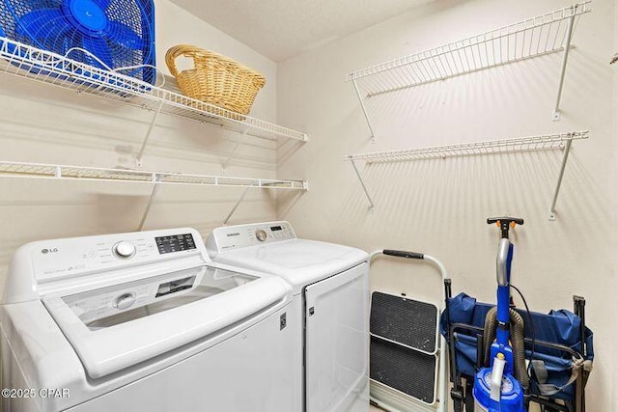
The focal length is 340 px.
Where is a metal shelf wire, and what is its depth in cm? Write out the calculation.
Pixel: (473, 151)
Opposite edges: (346, 159), (587, 136)
Size in the image = sqrt((587 - 346)^2 + (159 - 136)^2) = 242 px
Physical size: about 93.5 cm
Depth = focal length * physical size / size in the image = 340 * 93.5 / 242 = 131.4 cm
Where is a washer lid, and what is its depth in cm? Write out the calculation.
Pixel: (158, 314)
Opposite edges: (64, 333), (288, 287)
Size in the image = sqrt((288 - 64)^2 + (333 - 287)^2) = 229 px
Physical size: about 57.2 cm
Depth = focal length * physical size / size in the image = 340 * 57.2 / 229 = 84.9 cm
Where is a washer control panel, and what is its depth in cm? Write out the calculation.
Pixel: (110, 252)
Opposite edges: (33, 261), (199, 240)
Size in the image = sqrt((199 - 33)^2 + (261 - 240)^2) = 167 px
Physical size: about 53.0 cm
Depth = focal length * physical size / size in the image = 340 * 53.0 / 167 = 107.9 cm
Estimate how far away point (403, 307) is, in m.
1.556
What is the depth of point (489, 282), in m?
1.350
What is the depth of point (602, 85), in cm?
115.1
